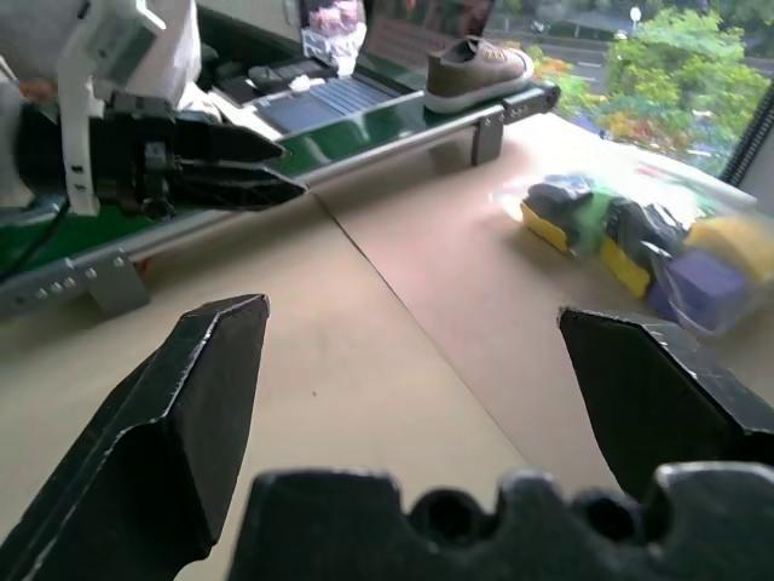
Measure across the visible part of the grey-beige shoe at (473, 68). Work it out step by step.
True span ≈ 7.3 cm
Edges: (464, 40), (484, 101)
Span in the image = sqrt((484 - 464)^2 + (101 - 40)^2) = 64 px
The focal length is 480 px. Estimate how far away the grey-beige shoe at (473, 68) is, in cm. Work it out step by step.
Depth = focal length * true span / span in the image = 480 * 7.3 / 64 = 54.8 cm
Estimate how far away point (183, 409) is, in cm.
6.1
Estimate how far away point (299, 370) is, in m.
0.378
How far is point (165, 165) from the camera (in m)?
0.278
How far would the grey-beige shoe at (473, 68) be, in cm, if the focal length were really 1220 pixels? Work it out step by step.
Depth = focal length * true span / span in the image = 1220 * 7.3 / 64 = 139.2 cm
